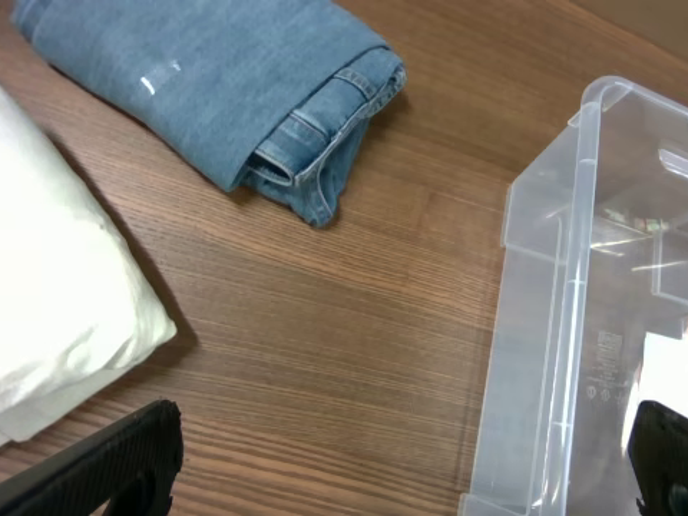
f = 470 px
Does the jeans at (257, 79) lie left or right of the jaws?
Left.

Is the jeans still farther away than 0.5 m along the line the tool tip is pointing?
Nope.

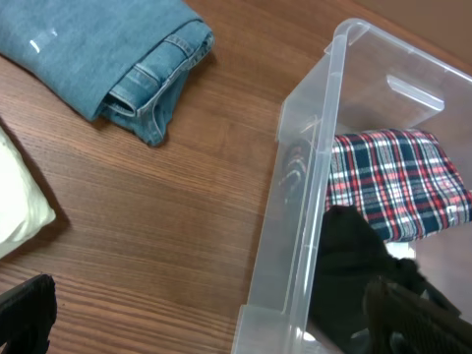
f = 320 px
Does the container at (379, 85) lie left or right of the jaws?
Right.

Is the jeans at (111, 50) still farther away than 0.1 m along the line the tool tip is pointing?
Yep.

